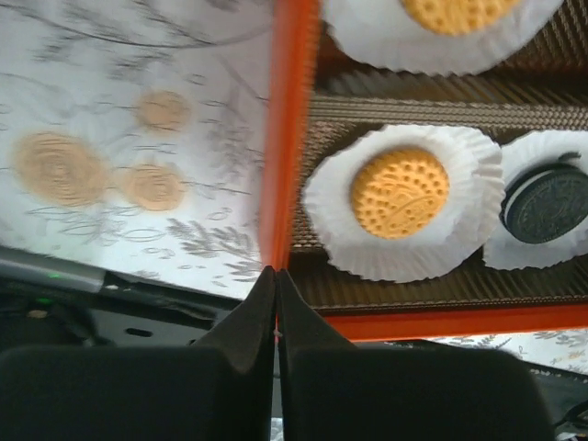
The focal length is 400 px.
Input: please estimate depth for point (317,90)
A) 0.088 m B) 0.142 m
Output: B
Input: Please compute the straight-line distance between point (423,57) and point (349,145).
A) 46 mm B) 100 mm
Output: A
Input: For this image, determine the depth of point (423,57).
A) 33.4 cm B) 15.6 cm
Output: B
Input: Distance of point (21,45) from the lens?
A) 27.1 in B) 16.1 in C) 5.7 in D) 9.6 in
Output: C
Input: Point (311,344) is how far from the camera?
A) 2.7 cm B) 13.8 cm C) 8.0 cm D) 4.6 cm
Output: C
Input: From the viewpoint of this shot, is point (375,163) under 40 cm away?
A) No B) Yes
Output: B
